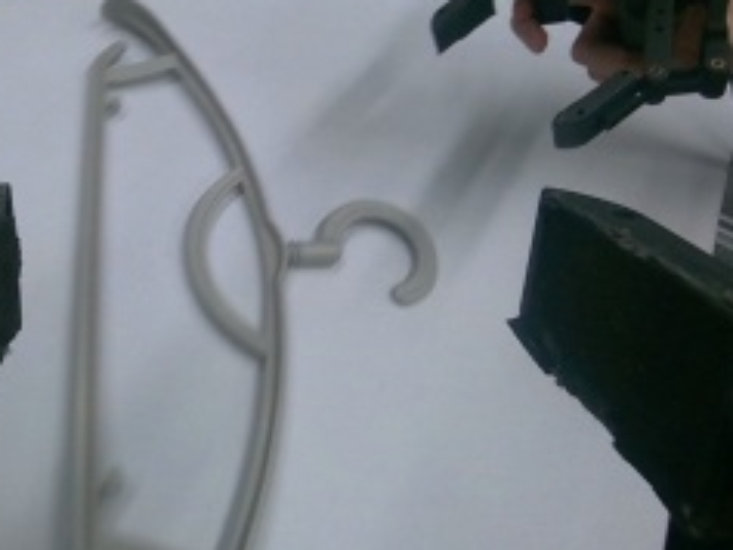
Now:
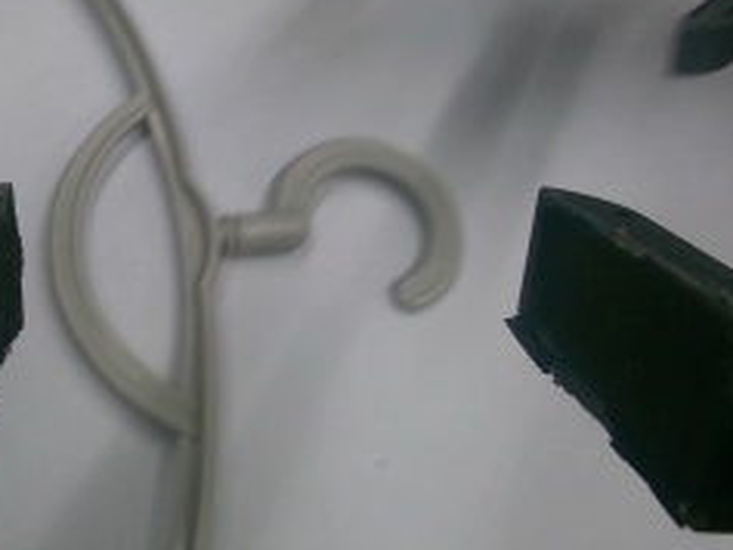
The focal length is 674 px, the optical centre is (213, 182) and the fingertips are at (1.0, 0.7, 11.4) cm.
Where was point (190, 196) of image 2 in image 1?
[269, 229]
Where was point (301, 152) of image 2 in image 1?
[337, 208]
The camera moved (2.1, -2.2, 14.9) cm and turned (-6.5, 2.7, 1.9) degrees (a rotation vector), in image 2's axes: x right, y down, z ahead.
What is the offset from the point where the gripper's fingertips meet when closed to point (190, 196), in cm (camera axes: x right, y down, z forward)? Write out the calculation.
Match in image 1: (269, 229)
Lens distortion: small
With the camera's turn undone = (269, 229) rotated by (6.5, -2.7, -1.9) degrees = (237, 151)
Shift in x = 237 - 190 = 47 px
Pixels from centre = 237 - 213 = 24 px
Depth = (focal length · move right - pixels from centre · move ahead) / shift = (674 · 2.1 - 24 · 14.9) / 47 = (1415.4 - 357.6) / 47 = 1057.8 / 47 = 22.5 cm
Right of the camera = (x - centre x) · depth / focal length = (190 - 213) · 22.5 / 674 = -0.8 cm
Down from the camera = (y - centre y) · depth / focal length = (196 - 182) · 22.5 / 674 = 0.5 cm
Offset = (right, down, depth) - fingertips = (-0.8, 0.5, 22.5) - (1.0, 0.7, 11.4) = (-1.8, -0.2, 11.1) cm
Is that point where the fingertips would close? no
